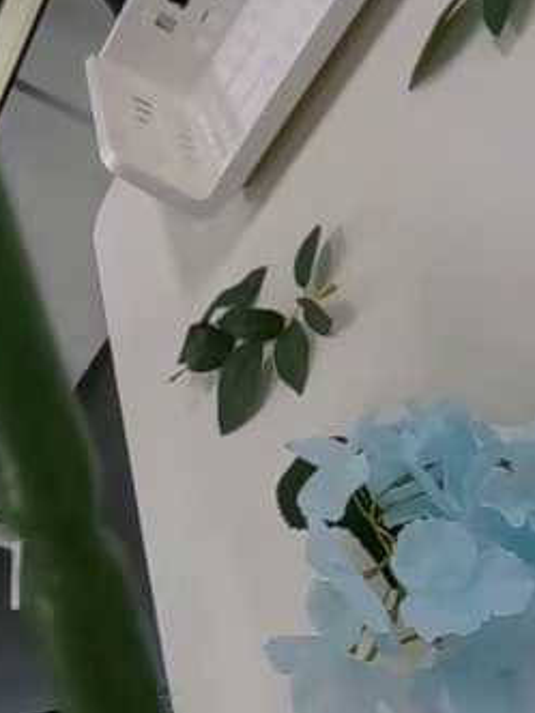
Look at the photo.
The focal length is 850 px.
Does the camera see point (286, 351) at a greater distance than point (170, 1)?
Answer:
No.
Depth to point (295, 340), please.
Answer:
Approximately 22.8 inches.
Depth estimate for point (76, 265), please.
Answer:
Approximately 110.0 inches.
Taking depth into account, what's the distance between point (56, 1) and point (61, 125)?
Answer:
Approximately 14.7 inches.
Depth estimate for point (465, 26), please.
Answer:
Approximately 21.7 inches.
